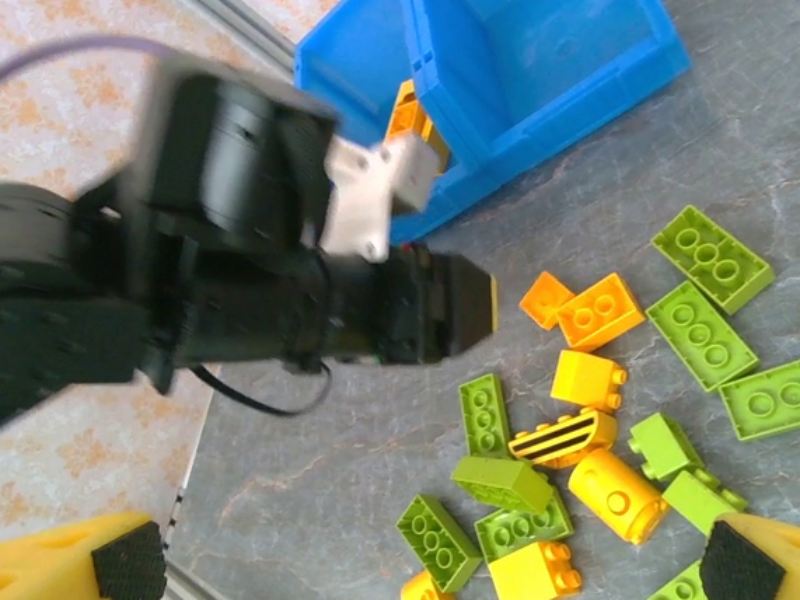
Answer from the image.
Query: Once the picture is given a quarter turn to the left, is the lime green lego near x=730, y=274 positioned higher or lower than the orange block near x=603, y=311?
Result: higher
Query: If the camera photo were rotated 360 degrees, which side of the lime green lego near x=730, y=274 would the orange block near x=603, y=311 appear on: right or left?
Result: left
